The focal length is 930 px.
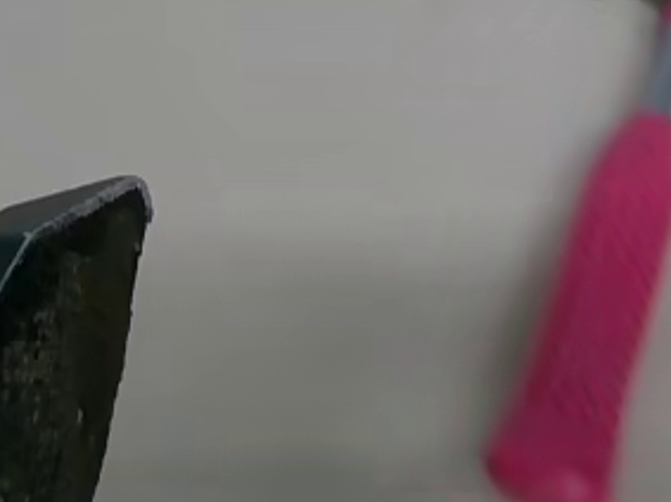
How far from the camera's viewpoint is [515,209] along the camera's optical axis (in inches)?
8.40

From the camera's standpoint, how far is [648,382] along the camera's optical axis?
0.181 m

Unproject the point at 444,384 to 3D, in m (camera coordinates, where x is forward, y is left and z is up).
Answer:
(0.186, -0.021, -0.026)

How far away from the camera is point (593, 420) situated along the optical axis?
172 mm

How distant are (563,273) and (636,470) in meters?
0.045

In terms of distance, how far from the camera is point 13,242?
74 mm

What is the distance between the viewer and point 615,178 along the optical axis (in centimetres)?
20.9

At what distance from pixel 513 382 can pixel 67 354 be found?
4.78 inches

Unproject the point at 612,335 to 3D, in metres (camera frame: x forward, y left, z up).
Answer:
(0.184, -0.055, -0.016)

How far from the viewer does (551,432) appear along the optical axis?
0.558 ft

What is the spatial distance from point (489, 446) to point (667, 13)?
145 millimetres

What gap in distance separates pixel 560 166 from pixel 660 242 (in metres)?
0.033

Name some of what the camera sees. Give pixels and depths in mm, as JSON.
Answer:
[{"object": "hammer", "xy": [641, 200], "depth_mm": 205}]

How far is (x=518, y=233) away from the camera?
0.687 ft

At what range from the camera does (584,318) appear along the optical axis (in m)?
0.185
